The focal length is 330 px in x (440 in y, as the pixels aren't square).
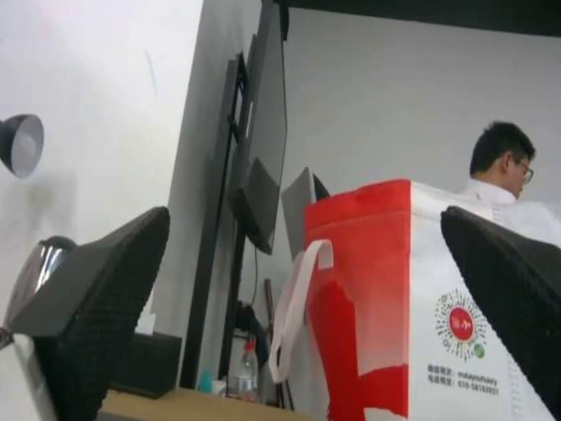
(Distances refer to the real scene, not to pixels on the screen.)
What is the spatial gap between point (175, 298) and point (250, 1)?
4.044ft

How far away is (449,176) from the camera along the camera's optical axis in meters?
2.884

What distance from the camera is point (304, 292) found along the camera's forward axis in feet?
1.162

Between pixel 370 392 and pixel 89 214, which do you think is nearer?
pixel 370 392

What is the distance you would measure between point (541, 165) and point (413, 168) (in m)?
1.068

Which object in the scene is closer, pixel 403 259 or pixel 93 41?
pixel 403 259

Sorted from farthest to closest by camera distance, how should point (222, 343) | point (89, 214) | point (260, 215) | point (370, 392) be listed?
point (222, 343), point (260, 215), point (89, 214), point (370, 392)

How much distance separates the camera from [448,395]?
0.288 m

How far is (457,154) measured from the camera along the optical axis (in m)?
2.911

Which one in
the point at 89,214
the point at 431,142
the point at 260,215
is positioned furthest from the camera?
the point at 431,142

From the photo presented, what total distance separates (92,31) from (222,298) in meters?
0.876

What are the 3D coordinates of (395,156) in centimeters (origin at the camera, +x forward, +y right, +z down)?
(296.6, 104.3, -36.2)

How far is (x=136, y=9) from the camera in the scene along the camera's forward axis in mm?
1072

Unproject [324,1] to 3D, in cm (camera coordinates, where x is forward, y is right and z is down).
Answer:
(332.0, 44.9, -158.2)

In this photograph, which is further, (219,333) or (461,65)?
(461,65)

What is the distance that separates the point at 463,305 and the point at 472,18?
351.5cm

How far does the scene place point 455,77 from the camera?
3.049 metres

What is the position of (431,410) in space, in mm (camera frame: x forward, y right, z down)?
(284, 132, 132)

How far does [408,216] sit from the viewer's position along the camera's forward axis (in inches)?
12.02

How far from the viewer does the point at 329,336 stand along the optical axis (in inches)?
13.16

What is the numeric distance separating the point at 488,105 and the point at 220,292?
9.323ft

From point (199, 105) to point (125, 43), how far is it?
27.2 centimetres

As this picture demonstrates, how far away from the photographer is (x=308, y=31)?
3.322 m
